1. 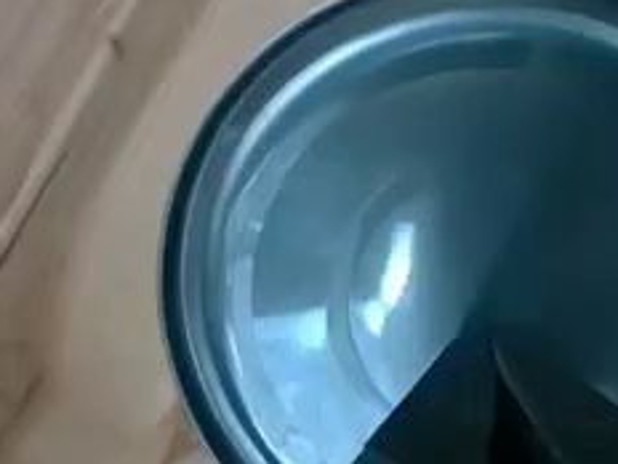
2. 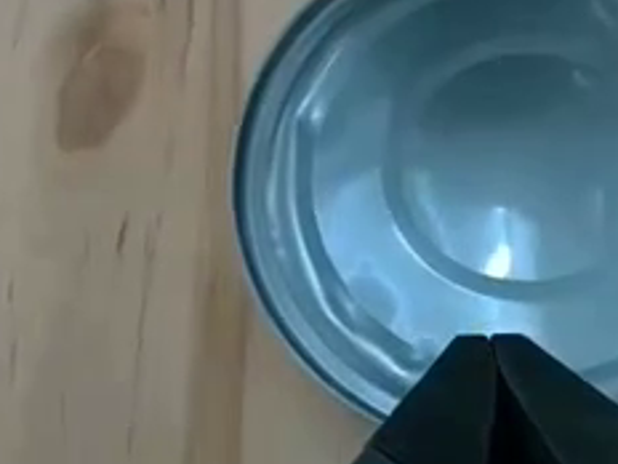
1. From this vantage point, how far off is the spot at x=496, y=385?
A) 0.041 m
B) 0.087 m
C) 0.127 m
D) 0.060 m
B)
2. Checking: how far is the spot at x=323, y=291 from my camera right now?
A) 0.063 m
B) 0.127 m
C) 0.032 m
B)
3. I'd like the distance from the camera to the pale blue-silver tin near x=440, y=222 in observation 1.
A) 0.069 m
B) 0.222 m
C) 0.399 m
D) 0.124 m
D)
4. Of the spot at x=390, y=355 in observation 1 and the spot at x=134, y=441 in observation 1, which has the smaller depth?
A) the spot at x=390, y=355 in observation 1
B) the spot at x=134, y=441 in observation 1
A)
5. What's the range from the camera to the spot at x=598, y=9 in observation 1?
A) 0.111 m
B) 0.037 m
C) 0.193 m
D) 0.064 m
A)
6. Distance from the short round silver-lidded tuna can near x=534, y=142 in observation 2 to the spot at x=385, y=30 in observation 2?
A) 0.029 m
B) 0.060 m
A)
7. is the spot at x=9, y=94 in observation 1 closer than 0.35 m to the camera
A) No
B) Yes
B)
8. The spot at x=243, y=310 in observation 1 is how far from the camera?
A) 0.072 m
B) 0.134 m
B)
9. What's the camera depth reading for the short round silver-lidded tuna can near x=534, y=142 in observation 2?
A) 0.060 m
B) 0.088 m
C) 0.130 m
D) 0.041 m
C)
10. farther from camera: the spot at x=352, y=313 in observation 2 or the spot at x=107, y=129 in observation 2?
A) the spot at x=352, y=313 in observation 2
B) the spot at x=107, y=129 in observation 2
B)
